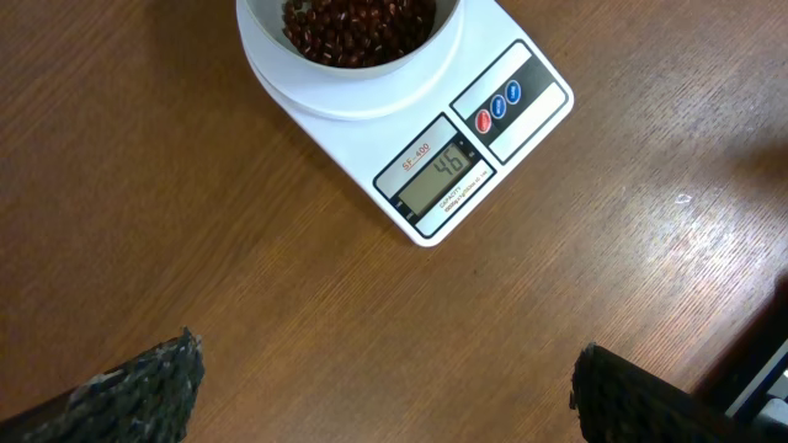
From the jaws, how far left or right is the scale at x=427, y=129?
0.9 inches right
What forward advance puts the fingertips level with the scale?
about 7.8 inches
